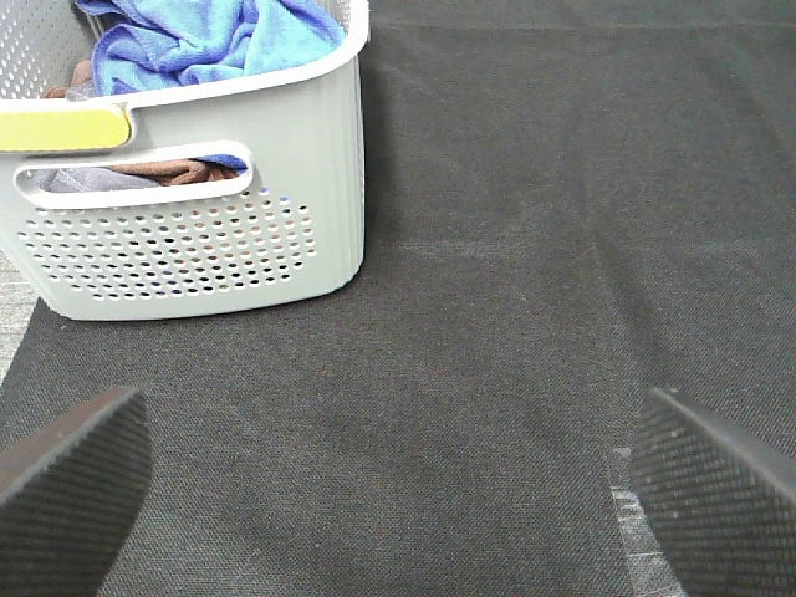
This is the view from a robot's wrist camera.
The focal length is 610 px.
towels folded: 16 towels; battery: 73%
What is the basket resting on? A dark fabric surface
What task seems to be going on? Handling cloths from a basket
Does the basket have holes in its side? Yes, its side has many small holes.
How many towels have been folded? 16 towels have been folded.
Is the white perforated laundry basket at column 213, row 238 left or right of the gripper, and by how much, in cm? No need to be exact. 11 cm to the left
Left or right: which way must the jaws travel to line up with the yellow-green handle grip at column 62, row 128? Left
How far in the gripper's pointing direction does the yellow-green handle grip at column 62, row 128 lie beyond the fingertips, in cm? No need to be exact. ~19 cm
